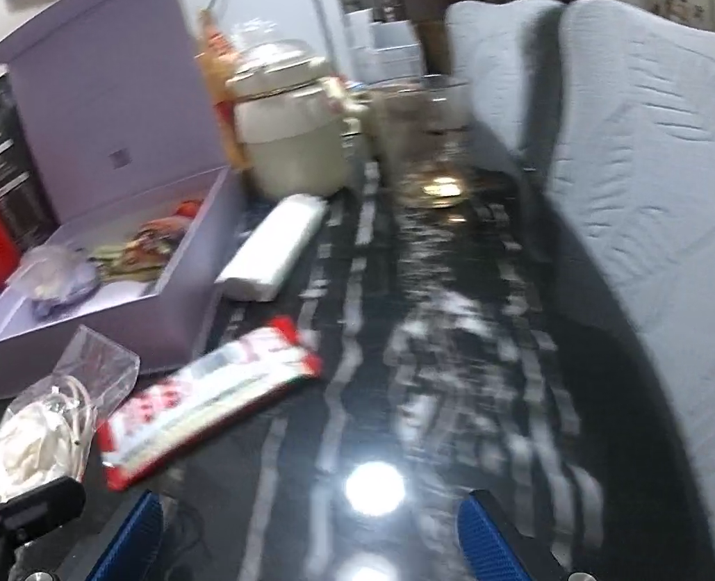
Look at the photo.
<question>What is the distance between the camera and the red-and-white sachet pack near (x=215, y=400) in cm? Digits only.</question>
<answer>21.7</answer>
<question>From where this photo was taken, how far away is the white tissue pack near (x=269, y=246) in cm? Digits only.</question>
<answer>32.4</answer>
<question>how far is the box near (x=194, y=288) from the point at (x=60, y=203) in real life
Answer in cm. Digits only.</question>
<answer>27.9</answer>
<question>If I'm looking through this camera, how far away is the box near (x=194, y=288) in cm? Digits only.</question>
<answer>27.8</answer>
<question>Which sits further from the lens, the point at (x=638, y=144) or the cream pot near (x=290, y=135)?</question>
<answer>cream pot near (x=290, y=135)</answer>
